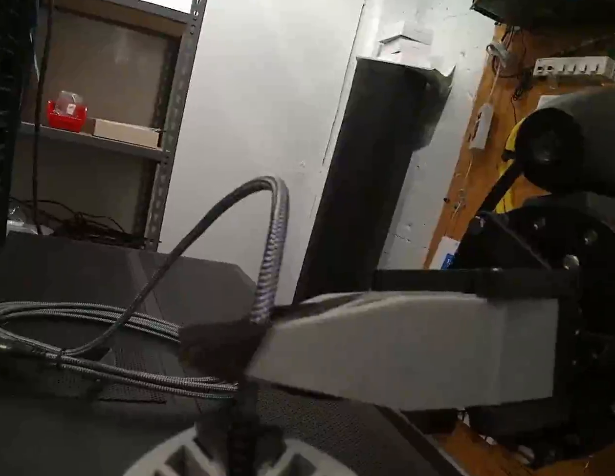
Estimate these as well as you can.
Q1. The surface at (519,38): how much farther than the surface at (57,458)? I need it in metres.
A1. 1.16 meters.

Q2. The surface at (435,130): how much farther than the surface at (363,460)? I need it in metres.
A2. 1.40 meters.

Q3. The surface at (405,100): how much farther than the surface at (583,104)? I need it in metres.
A3. 1.52 meters.

Q4. Could you estimate how far the surface at (167,22) is from the camera? I need it in metres.
A4. 1.37 meters.

Q5. What's the length of the vector from the surface at (57,458) to the surface at (435,130)? I need it in metres.
A5. 1.67 meters.

Q6. need distance the surface at (519,38) to the surface at (583,104)
I need it in metres.
A6. 1.44 meters.

